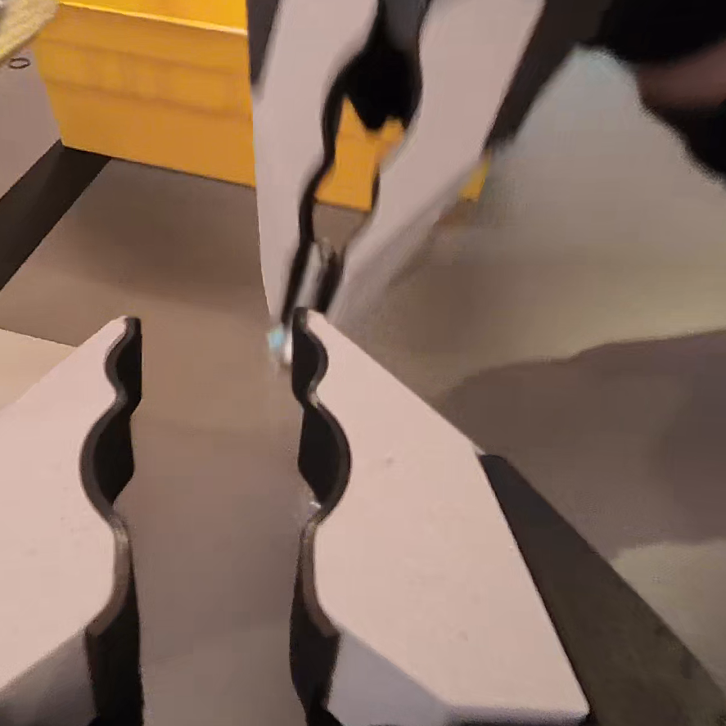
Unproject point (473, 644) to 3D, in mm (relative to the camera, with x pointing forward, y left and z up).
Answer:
(71, -10, -29)

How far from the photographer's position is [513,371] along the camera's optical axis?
357 millimetres

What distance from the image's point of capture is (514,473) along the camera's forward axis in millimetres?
96

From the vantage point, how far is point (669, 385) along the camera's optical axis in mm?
367

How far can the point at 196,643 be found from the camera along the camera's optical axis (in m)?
0.23

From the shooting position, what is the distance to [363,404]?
105mm

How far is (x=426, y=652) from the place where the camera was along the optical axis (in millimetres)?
69

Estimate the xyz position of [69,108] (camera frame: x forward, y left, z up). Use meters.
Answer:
(0.414, 0.199, 0.169)

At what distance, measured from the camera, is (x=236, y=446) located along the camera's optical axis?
29.3 cm

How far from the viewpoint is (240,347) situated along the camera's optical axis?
336 millimetres

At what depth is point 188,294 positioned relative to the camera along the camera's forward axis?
14.08 inches
